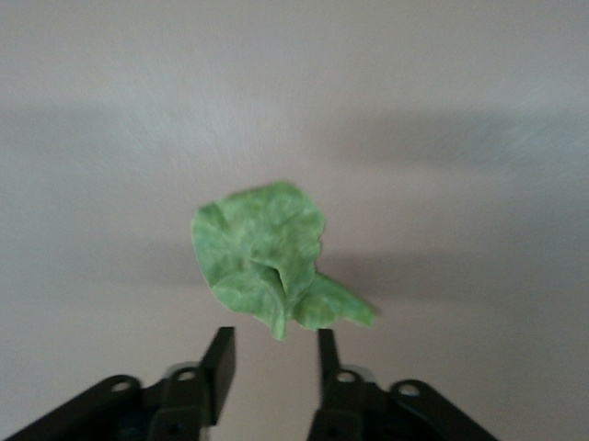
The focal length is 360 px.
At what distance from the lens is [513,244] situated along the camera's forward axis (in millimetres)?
235

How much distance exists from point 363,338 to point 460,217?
0.365ft

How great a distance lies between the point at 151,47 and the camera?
22.3cm

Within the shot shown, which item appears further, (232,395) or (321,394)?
(232,395)

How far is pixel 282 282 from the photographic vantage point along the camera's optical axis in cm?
25.0

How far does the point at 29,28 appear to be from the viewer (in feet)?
0.744

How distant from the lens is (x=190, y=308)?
0.271 m

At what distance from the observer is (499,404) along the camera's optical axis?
10.56 inches

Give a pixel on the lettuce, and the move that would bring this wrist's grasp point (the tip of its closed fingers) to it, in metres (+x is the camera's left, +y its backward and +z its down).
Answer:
(262, 256), offset (0.014, -0.086, -0.040)

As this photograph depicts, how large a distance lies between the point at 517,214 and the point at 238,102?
194 millimetres

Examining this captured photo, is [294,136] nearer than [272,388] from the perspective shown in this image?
Yes

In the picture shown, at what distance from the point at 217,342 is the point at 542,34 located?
9.42 inches

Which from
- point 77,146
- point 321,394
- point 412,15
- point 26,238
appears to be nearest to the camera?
point 321,394

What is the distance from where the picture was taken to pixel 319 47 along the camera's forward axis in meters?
0.214

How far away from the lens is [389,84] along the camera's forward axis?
0.216 metres

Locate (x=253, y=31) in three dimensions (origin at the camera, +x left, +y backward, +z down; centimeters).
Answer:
(2.7, -21.5, -11.7)

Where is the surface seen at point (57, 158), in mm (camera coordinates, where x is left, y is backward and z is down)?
(169, -248, -46)

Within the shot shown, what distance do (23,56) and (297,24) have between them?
181 millimetres
